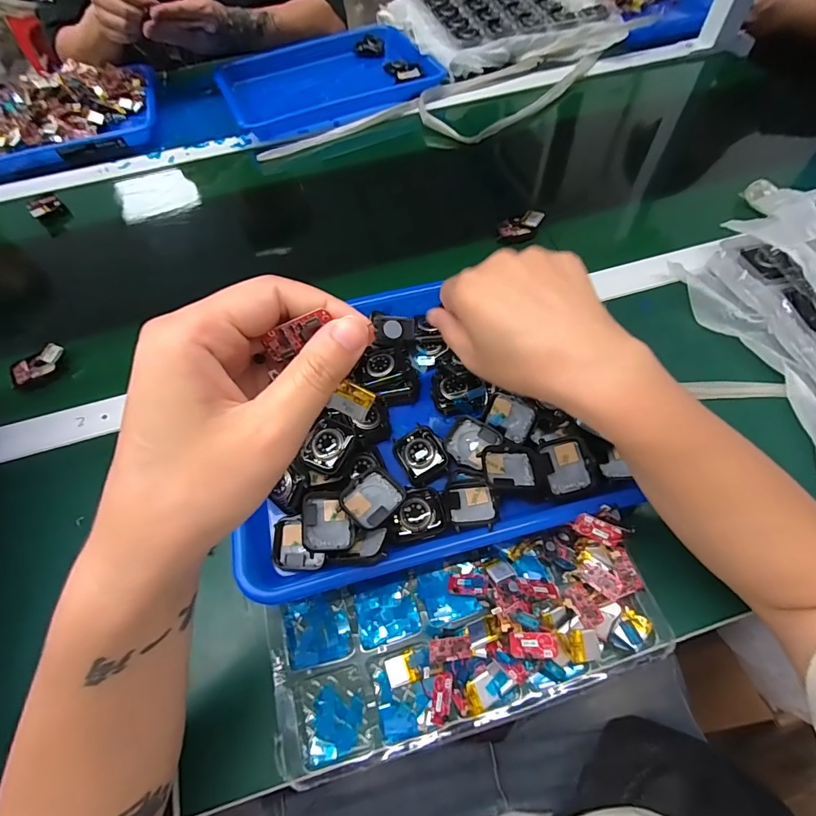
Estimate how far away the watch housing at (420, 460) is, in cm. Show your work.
Edges: (408, 433), (436, 478)
Actual span ~ 4.2 cm
Span in the image = sqrt((436 - 408)**2 + (478 - 433)**2) = 53 px
Focal length ~ 430 px
Depth = focal length * actual span / span in the image = 430 * 4.2 / 53 = 34.1 cm
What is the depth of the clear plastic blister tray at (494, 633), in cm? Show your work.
Edges: (275, 703), (644, 580)
Actual span ~ 26.0 cm
Span in the image = sqrt((644 - 275)**2 + (703 - 580)**2) = 389 px
Depth = focal length * actual span / span in the image = 430 * 26.0 / 389 = 28.7 cm
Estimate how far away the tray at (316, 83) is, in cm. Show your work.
Edges: (231, 114), (433, 59)
Actual span ~ 34.3 cm
Span in the image = sqrt((433 - 231)**2 + (114 - 59)**2) = 209 px
Depth = focal length * actual span / span in the image = 430 * 34.3 / 209 = 70.6 cm
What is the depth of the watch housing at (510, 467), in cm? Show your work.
Edges: (483, 467), (535, 467)
Actual span ~ 4.0 cm
Span in the image = 535 - 483 = 52 px
Depth = focal length * actual span / span in the image = 430 * 4.0 / 52 = 33.1 cm
